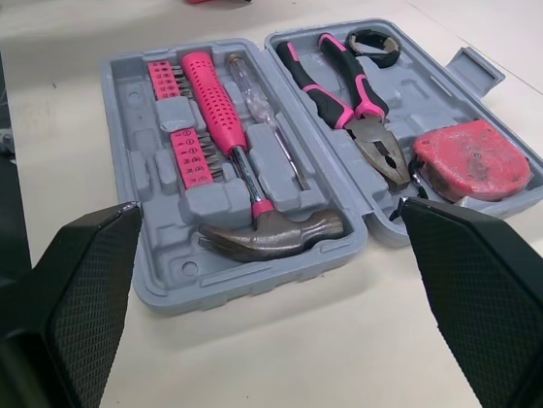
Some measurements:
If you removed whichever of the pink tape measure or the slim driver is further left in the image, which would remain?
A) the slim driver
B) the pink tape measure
B
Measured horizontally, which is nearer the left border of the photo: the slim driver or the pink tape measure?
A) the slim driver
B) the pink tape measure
A
